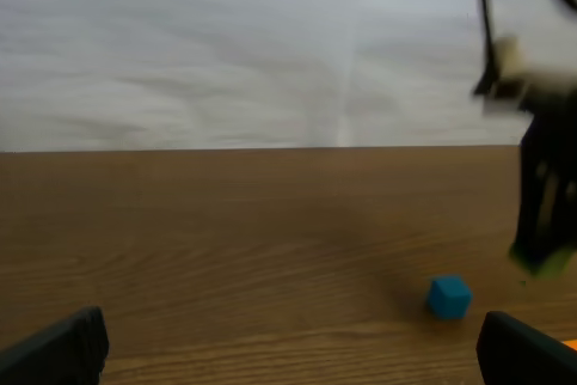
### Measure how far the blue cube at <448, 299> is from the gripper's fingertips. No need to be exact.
around 11 inches

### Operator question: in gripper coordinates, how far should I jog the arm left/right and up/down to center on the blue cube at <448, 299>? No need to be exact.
right by 5 inches, down by 6 inches

